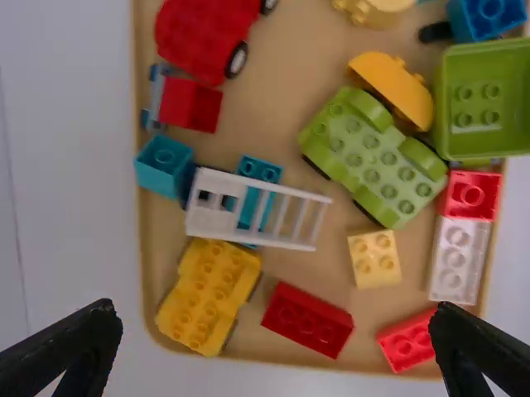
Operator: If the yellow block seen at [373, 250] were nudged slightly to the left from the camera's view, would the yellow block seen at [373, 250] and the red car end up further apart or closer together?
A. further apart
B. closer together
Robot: B
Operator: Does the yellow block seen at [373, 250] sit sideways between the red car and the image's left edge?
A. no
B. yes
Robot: A
